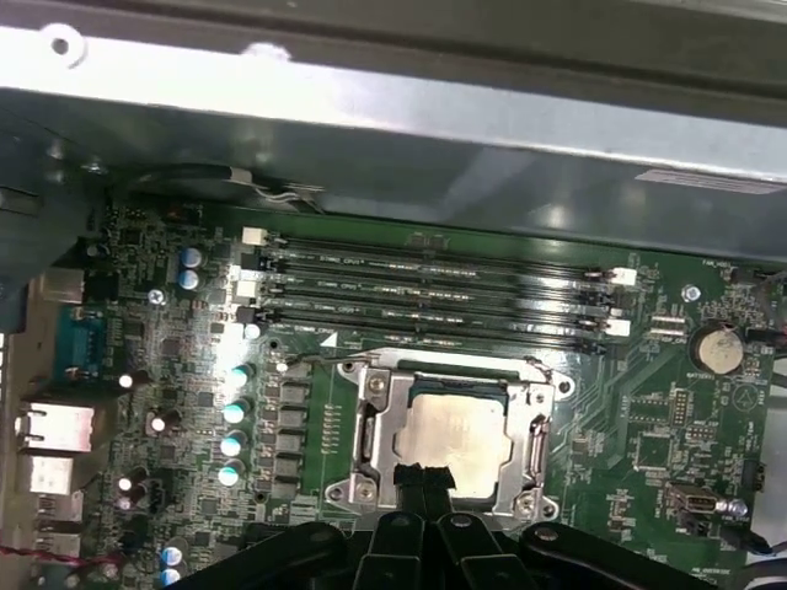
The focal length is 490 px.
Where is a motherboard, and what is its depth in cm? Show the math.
Position in the image: (261, 359)
Endpoints: (46, 391), (764, 404)
Size in the image = sqrt((764 - 46)**2 + (404 - 391)**2) = 718 px
Real size ~ 30.4 cm
Depth = focal length * real size / size in the image = 490 * 30.4 / 718 = 20.7 cm
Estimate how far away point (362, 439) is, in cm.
20.6
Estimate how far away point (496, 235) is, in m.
0.203
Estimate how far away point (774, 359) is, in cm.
23.1
